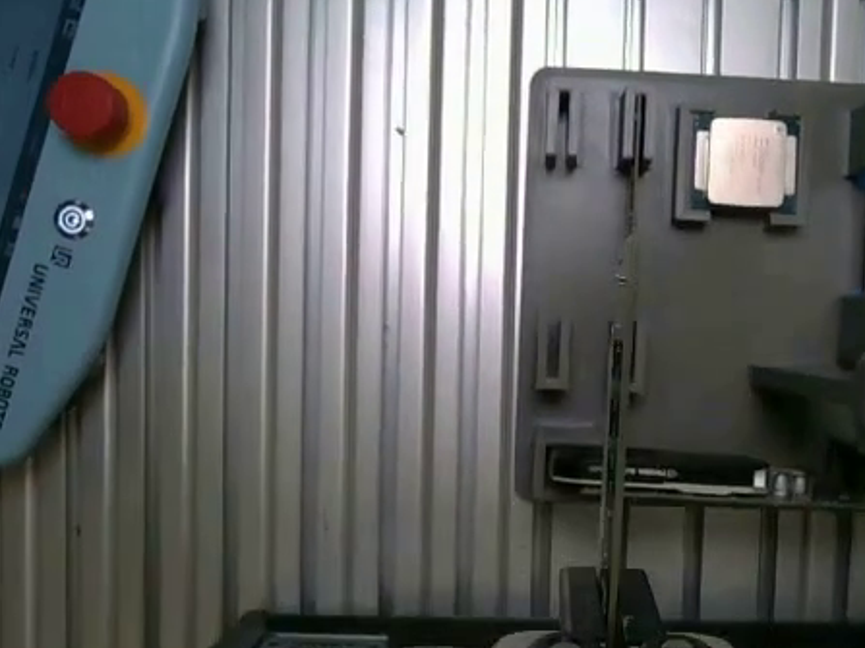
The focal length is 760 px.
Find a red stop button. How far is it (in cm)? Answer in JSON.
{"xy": [88, 107], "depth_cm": 32.5}
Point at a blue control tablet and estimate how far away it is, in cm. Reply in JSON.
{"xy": [62, 4], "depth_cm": 34.1}
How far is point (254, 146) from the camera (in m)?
0.383
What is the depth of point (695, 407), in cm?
38.2
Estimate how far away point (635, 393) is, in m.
0.378
